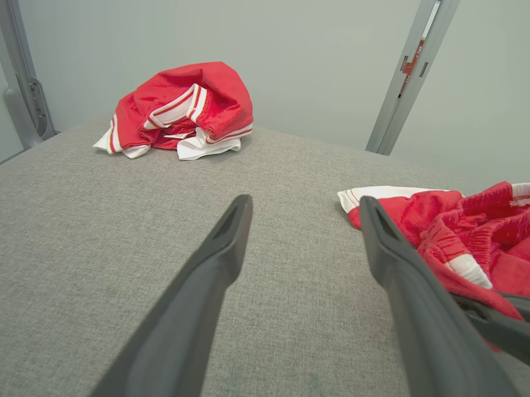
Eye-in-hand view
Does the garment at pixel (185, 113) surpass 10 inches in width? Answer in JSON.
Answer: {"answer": false}
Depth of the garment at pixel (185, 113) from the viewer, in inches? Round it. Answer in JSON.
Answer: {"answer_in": 14}
